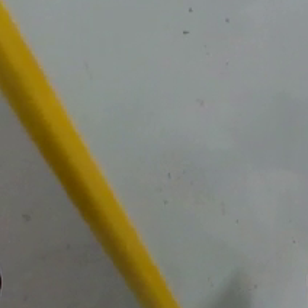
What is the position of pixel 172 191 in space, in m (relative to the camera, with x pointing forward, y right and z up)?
(0.135, 0.004, -0.009)

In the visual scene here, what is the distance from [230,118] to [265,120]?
0.078 ft

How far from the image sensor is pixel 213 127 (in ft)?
0.497

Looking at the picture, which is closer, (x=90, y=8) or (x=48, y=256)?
(x=90, y=8)

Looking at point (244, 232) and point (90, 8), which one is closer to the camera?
point (90, 8)

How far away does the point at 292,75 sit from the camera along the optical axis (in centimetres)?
19.8

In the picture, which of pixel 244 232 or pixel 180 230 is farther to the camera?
pixel 244 232

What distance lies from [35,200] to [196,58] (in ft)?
0.408

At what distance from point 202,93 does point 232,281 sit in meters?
0.053

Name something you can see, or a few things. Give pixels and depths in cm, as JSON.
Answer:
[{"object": "whiteboard", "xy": [227, 66], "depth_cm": 15.9}]

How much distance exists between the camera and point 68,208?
0.251 metres

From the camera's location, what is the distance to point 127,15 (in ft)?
0.403

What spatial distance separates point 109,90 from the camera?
0.384ft

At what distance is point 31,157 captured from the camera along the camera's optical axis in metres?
0.254

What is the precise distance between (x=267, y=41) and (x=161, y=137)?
6.7 centimetres

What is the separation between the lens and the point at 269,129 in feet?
0.594

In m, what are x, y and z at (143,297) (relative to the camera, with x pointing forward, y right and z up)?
(0.130, -0.002, -0.033)

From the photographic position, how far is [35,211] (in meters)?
0.243
